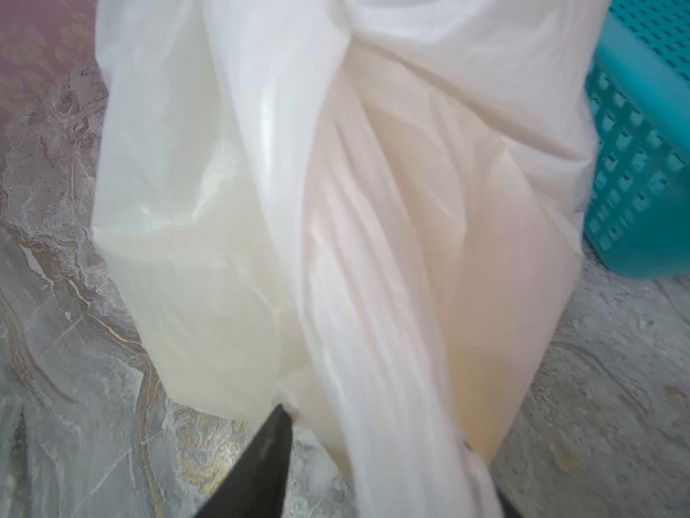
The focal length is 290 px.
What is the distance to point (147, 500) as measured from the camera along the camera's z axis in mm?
168

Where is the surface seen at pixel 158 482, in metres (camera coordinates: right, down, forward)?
(-0.105, 0.118, 0.170)

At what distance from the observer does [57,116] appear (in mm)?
351

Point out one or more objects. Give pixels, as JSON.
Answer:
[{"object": "fruit", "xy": [476, 372]}]

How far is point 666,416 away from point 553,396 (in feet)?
0.160

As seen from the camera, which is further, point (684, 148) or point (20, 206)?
point (20, 206)

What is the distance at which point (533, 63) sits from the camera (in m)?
0.068

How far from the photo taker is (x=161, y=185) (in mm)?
81

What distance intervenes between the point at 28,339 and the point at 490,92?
33.1 cm

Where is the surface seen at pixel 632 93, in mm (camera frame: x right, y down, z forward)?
(94, -51, 90)

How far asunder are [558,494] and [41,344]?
0.339m

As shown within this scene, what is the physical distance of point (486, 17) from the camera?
6.2 cm

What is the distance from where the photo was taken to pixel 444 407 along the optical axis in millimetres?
50

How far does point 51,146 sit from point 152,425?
0.326m

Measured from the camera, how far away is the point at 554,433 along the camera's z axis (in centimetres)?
14.2

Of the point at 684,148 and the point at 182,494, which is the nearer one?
the point at 684,148

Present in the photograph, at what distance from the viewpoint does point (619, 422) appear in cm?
13.8

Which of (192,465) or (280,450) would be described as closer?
(280,450)
